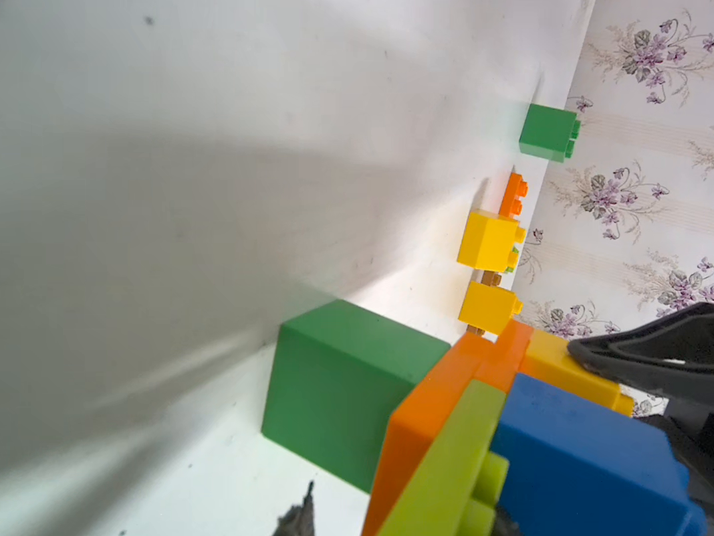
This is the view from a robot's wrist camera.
Work out how far the surface at (99, 500) is from the camera's viewpoint. (Unit: inches) Format: JSON Answer: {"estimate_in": 3.3}
How far does the surface at (571, 356) lie from the point of view of this shot? (Unit: inches) Format: JSON Answer: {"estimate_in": 6.9}
Can you tell how far the surface at (393, 437) is from the camera? (Unit: inches) Format: JSON Answer: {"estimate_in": 3.5}
farther from camera: the surface at (367, 437) than the surface at (573, 443)? Format: JSON Answer: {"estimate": true}
Guess how far the surface at (442, 352) is from the lens. (Unit: inches) Format: JSON Answer: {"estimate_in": 4.8}
what is distance of the surface at (357, 128) to the camera
(Unit: inches) Format: JSON Answer: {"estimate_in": 4.7}
Estimate how far the surface at (367, 437) lies from the surface at (573, 443) in the physical scene. (Unit: inches) Format: JSON Answer: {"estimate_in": 1.9}
how far away is the surface at (393, 437) from the surface at (442, 352)
(Unit: inches) Format: JSON Answer: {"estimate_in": 1.4}
